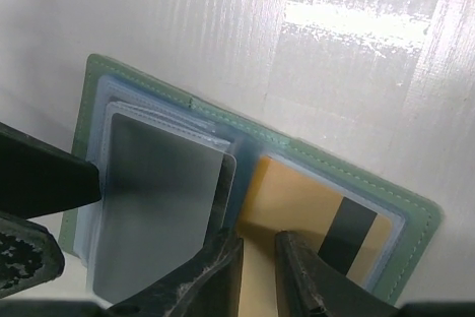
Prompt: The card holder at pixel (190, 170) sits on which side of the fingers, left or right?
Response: left

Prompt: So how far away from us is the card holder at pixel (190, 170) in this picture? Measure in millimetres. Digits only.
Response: 162

